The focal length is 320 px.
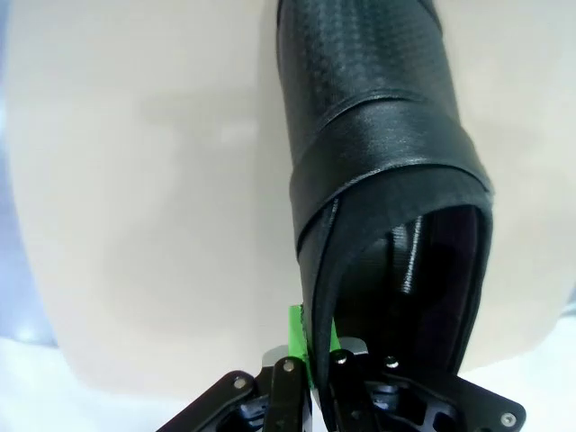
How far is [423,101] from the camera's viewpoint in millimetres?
101

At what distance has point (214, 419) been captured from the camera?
0.08 m

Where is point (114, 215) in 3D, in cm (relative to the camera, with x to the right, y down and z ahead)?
(-12.2, -1.2, 19.8)

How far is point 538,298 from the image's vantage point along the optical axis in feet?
1.00

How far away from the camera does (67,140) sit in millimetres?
171

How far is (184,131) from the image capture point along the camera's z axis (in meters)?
0.18

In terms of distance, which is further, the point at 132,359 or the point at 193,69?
the point at 132,359

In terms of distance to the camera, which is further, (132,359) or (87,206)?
(132,359)

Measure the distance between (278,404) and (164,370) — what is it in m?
0.22

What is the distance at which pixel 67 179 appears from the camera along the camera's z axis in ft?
0.59

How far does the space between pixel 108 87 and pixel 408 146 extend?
0.18 m

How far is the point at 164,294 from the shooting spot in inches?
8.98

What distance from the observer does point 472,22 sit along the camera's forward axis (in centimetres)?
17.6

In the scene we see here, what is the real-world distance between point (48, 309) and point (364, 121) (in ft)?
0.92

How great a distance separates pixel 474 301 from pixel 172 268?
19.1 cm

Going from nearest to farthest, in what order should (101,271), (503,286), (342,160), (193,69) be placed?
(342,160) → (193,69) → (101,271) → (503,286)

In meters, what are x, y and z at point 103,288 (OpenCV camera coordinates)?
(-0.148, 0.042, 0.218)

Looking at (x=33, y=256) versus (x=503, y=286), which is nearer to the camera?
(x=33, y=256)

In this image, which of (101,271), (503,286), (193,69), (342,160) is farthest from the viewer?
(503,286)

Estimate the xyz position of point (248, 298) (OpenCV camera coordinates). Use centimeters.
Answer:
(-3.5, 4.9, 24.0)

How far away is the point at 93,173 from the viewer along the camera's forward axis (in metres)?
0.18

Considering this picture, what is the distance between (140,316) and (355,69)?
22.9 centimetres

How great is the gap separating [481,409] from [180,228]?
0.20 m
